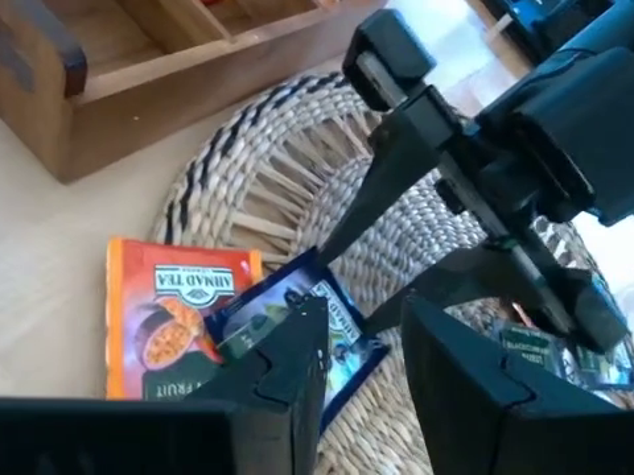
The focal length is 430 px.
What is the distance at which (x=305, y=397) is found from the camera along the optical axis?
7.1cm

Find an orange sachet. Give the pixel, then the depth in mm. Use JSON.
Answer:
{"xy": [163, 317], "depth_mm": 161}

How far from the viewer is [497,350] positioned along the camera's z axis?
0.074 m

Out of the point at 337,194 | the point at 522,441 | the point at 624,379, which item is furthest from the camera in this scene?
the point at 624,379

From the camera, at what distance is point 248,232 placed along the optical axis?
20.9 cm

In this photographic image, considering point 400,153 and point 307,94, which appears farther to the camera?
point 307,94

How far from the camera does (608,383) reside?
0.300m

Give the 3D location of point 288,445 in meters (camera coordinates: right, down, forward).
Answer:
(-0.004, 0.030, 0.061)

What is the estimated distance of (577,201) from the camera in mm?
171

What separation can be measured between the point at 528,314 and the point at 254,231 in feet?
0.546

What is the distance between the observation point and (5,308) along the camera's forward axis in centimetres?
14.2

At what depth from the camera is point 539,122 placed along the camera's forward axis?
153 millimetres

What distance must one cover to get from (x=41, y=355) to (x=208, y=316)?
0.058m

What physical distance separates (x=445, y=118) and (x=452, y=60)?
27.2 centimetres

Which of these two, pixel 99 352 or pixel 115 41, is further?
pixel 115 41

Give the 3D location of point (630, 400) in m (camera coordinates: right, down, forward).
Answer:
(0.233, 0.121, 0.315)

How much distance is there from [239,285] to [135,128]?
0.262 feet

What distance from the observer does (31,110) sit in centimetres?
15.2

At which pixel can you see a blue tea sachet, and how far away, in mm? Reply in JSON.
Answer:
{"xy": [346, 359], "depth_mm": 199}
